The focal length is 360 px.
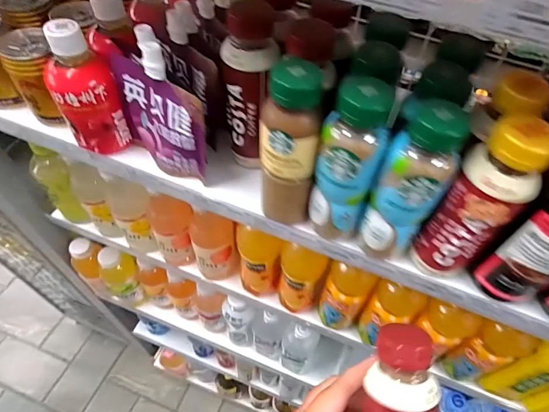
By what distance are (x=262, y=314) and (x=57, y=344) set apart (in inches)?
47.53

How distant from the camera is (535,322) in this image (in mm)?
325

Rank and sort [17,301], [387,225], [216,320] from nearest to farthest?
[387,225] < [216,320] < [17,301]

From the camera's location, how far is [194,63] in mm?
378

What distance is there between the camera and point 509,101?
0.262m

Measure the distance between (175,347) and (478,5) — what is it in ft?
3.749

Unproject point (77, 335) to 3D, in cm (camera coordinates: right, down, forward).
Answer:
(-77.7, 51.1, 149.2)

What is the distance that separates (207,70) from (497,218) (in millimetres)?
295

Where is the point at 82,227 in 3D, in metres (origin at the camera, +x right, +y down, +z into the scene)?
(-0.338, 0.038, 0.664)

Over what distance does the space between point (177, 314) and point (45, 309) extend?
3.301ft

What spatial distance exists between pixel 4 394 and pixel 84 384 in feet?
0.888

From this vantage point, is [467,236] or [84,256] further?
[84,256]

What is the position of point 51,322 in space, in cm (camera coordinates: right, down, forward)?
(-88.7, 46.6, 151.0)

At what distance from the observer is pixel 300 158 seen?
0.993ft

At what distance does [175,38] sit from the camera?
37.2 cm

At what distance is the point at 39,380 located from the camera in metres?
1.417

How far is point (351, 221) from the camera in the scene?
0.349 metres

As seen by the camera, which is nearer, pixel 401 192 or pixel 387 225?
pixel 401 192

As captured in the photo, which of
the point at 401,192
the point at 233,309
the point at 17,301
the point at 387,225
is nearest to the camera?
the point at 401,192

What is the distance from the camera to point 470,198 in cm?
26.4

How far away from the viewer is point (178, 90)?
33.6 cm

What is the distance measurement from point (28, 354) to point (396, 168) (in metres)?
1.696

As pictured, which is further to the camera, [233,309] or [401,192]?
[233,309]
